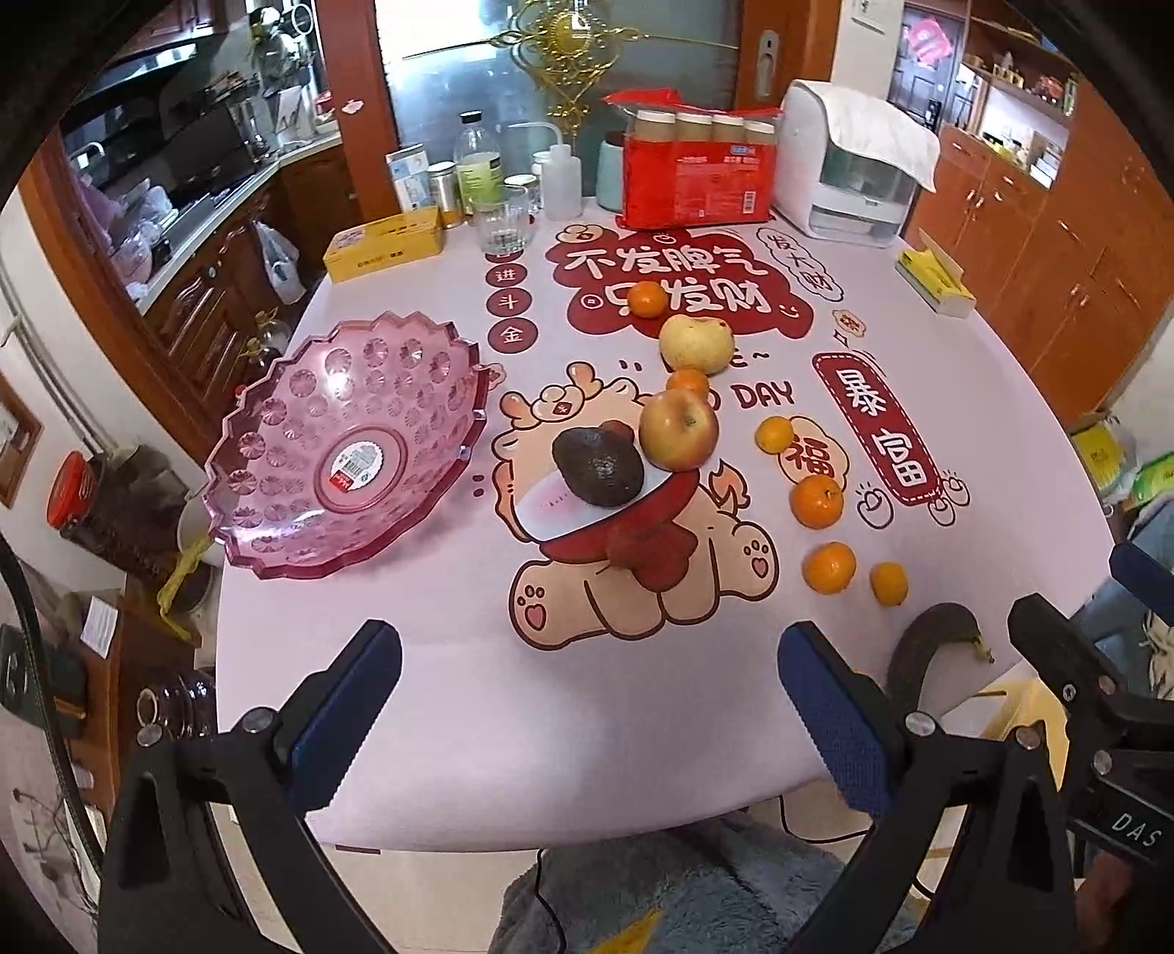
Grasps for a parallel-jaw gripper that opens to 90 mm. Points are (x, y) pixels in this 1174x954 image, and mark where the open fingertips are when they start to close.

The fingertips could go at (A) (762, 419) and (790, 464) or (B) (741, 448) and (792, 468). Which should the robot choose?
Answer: A

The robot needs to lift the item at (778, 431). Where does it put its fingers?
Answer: [[745, 429], [796, 456]]

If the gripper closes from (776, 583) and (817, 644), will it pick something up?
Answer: No

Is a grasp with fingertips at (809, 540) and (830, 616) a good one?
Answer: Yes

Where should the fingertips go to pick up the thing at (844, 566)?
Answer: [[801, 547], [845, 605]]

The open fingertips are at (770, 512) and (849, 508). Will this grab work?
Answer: Yes

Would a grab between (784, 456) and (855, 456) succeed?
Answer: No

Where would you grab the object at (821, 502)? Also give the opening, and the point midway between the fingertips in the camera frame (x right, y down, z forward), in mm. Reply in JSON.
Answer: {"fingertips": [[782, 484], [840, 535]], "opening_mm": 66, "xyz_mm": [188, 10, 340]}

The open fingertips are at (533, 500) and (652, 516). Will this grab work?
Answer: No

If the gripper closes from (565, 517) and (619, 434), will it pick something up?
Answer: Yes

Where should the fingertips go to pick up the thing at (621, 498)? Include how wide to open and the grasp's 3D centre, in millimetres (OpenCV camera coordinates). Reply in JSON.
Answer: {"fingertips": [[545, 458], [650, 486]], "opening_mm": 85, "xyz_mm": [10, -20, 349]}

